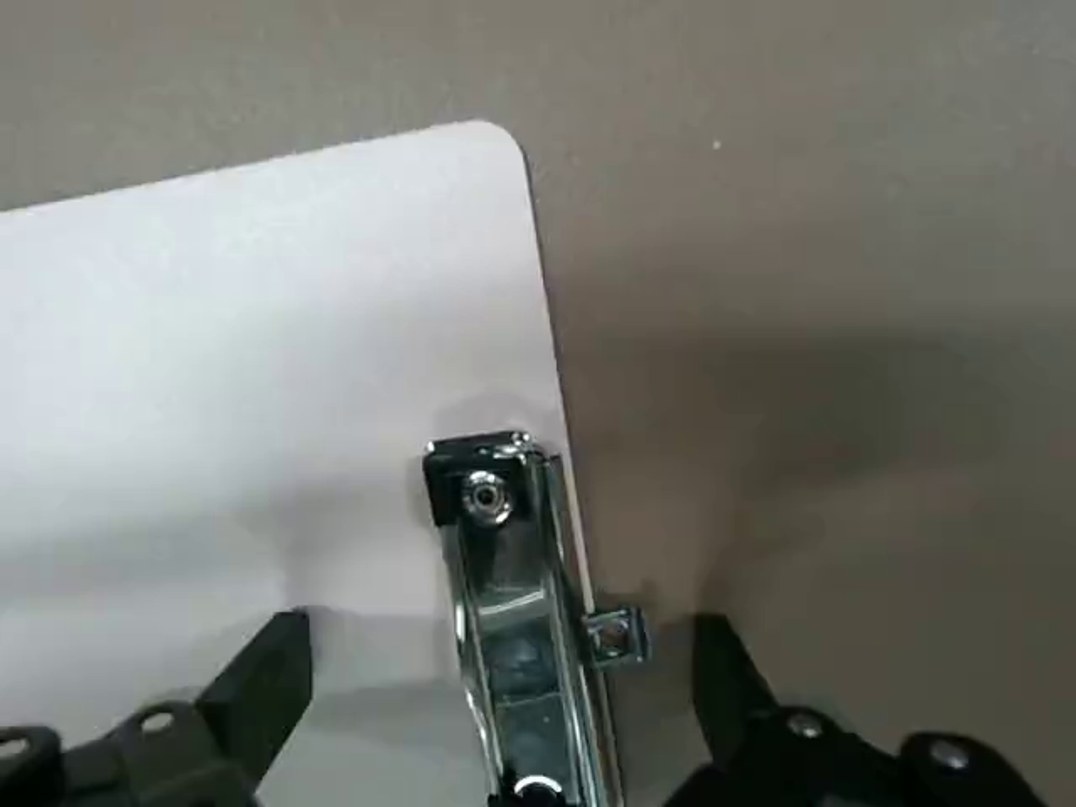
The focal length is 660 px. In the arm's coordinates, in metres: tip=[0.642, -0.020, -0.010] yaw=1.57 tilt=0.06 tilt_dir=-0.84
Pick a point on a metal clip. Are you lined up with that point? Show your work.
Metal clip: at (522, 621)
Going straight down, the gripper lands at: (506, 624)
Gap right in the picture: about 0.006 m
Gap up in the picture: about 0.012 m
Picture right, in the arm's axes = (cos(yaw), sin(yaw)) = (cos(1.57), sin(1.57)) = (0.001, 1.000)
Picture up, in the arm's axes = (-sin(yaw), cos(yaw)) = (-1.000, 0.001)
Move = gap right * picture right + gap up * picture up = 0.006 * (0.001, 1.000) + 0.012 * (-1.000, 0.001) = (-0.012, 0.006) m
Target = tip + move = (0.642, -0.020) + (-0.012, 0.006) = (0.630, -0.014) m
Length of the move = sqrt((-0.012)^2 + 0.006^2) = 0.013 m
Lined up (within 0.02 m)? 0.013 < 0.02, so yes
